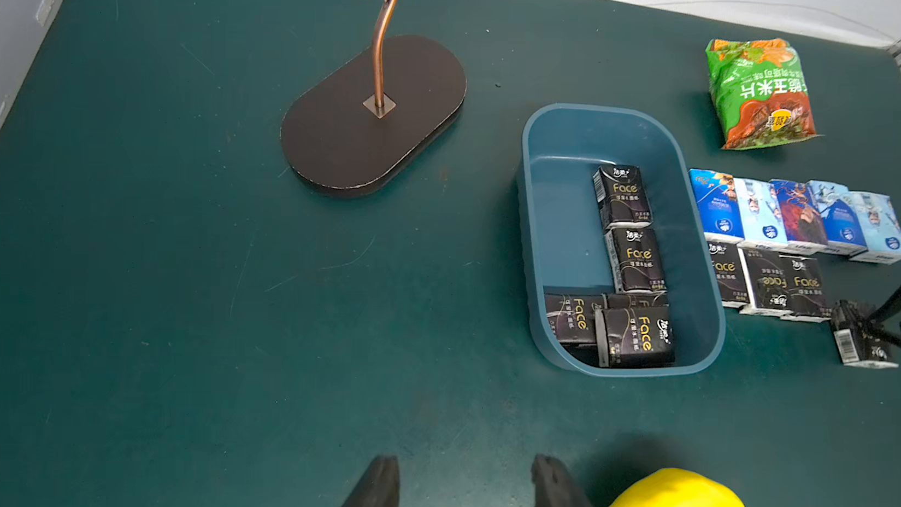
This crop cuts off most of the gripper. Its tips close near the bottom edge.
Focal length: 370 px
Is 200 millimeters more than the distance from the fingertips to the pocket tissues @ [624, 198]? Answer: No.
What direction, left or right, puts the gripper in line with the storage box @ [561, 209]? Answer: Right.
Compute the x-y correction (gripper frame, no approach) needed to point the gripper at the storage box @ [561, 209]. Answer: 99 millimeters to the right, 31 millimeters down.
